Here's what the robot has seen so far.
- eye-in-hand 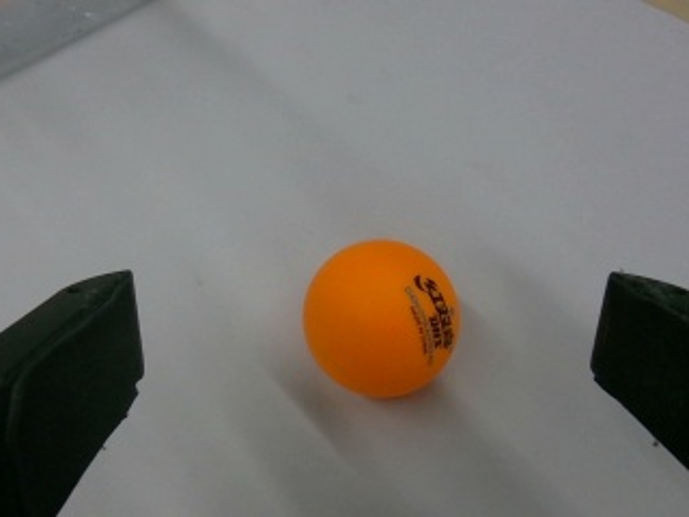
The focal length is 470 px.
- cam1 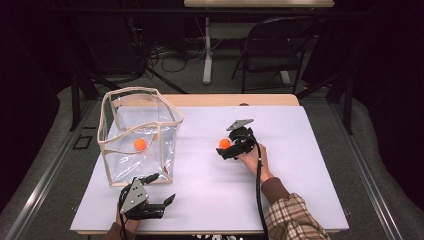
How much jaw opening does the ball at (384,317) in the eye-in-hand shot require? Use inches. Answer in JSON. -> {"value_in": 1.5}
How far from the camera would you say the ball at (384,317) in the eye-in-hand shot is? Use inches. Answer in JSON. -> {"value_in": 4.1}
